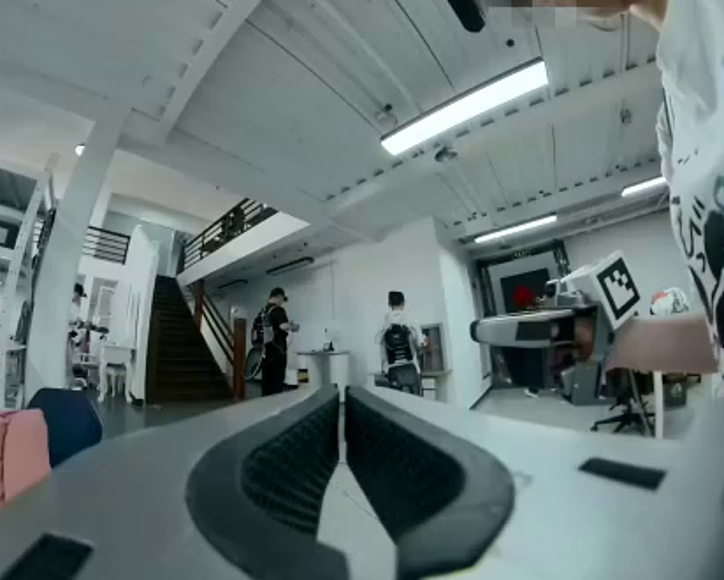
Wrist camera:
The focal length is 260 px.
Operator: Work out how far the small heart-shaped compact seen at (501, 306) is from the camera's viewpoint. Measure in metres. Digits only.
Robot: no small heart-shaped compact visible
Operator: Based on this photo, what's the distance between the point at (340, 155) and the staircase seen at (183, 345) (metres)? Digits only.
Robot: 4.23
